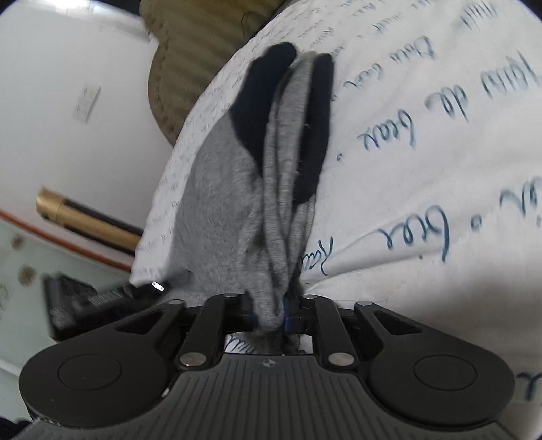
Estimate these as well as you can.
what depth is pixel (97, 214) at Approximately 36.3 in.
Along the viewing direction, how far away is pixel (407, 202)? Maybe 4.0 in.
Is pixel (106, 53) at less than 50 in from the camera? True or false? true
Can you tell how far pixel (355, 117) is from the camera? It's 6.1 in away.
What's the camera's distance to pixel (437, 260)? Close to 3.3 in.
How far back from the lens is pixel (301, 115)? Estimated at 6.7 in.
